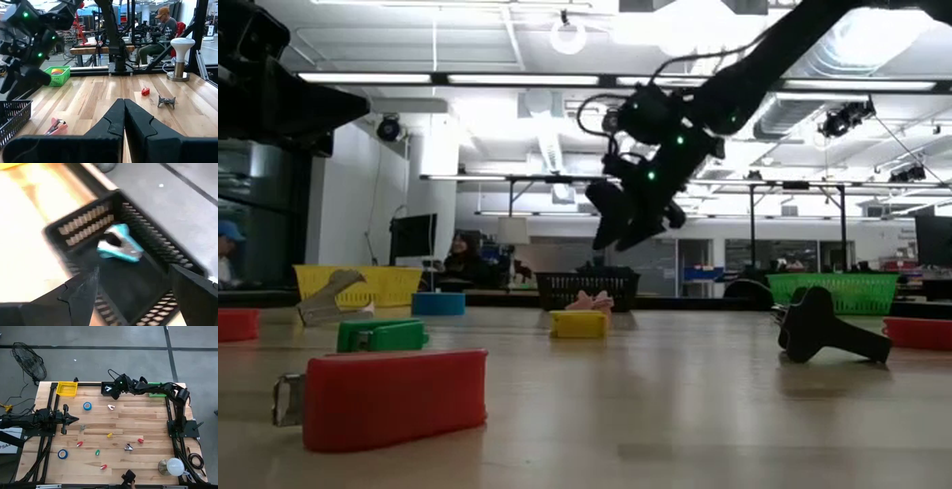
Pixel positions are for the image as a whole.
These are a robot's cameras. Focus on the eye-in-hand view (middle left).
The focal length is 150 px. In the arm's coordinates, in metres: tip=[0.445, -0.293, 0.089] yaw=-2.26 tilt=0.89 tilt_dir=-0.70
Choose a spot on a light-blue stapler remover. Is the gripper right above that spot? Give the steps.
Light-blue stapler remover: pixel (118, 248)
Where the gripper would land: (129, 293)
Gap right in the picture ≈ -0.014 m
Gap up in the picture ≈ 0.053 m
Picture right, in the arm's axes = (cos(yaw), sin(yaw)) = (cos(-2.26), sin(-2.26)) = (-0.636, -0.772)
Picture up, in the arm's axes = (-sin(yaw), cos(yaw)) = (0.772, -0.636)
Move = gap right · picture right + gap up · picture up = -0.014 · (-0.636, -0.772) + 0.053 · (0.772, -0.636) = (0.050, -0.023) m
New position = tip + move = (0.445, -0.293) + (0.050, -0.023) = (0.495, -0.316) m
Length of the move = √(0.050² + (-0.023)²) = 0.055 m
Lined up (within 0.02 m)? 0.055 ≥ 0.02, so no
